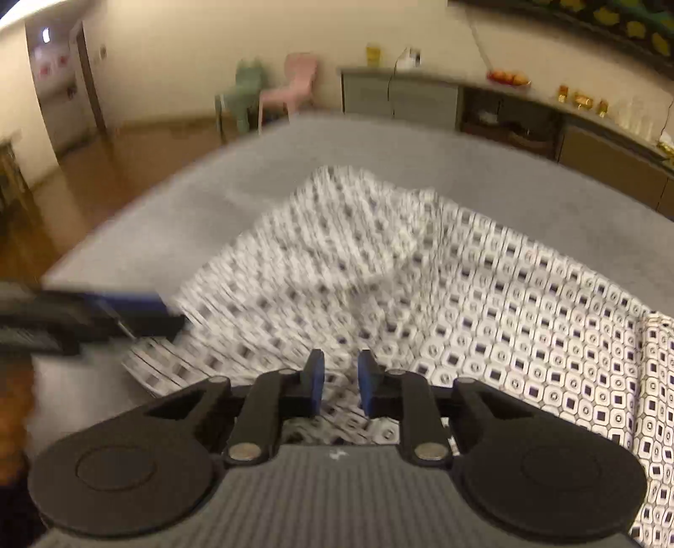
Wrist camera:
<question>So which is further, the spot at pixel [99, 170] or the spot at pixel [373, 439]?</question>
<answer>the spot at pixel [99, 170]</answer>
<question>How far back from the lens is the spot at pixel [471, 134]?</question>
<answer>about 125 centimetres</answer>
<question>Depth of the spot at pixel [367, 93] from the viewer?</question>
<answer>about 136 centimetres</answer>
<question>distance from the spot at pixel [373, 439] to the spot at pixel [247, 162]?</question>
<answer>about 40 centimetres</answer>
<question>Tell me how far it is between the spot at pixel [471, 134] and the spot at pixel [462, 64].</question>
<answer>about 49 centimetres</answer>
